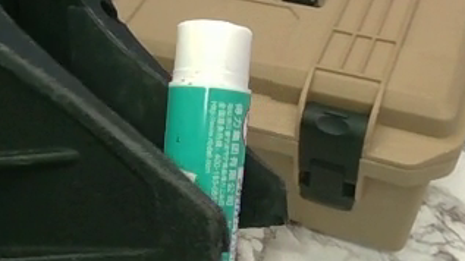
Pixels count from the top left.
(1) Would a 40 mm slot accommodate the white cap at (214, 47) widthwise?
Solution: Yes.
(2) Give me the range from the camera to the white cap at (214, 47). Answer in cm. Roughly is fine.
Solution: 12
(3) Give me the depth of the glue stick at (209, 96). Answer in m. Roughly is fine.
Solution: 0.12
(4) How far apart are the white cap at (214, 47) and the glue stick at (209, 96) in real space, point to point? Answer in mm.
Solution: 10
